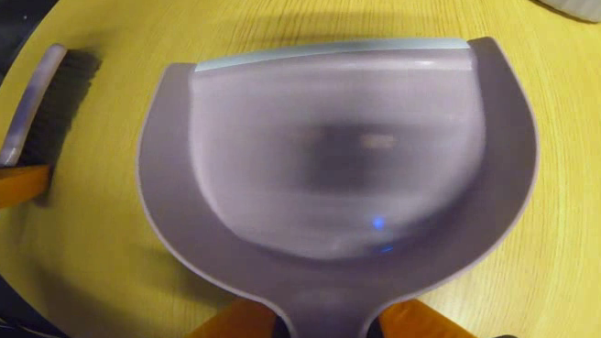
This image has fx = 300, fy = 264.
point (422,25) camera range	20.0 centimeters
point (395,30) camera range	20.3 centimeters
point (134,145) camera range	22.8 centimeters
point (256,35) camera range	22.7 centimeters
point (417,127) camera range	16.1 centimeters
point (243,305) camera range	11.9 centimeters
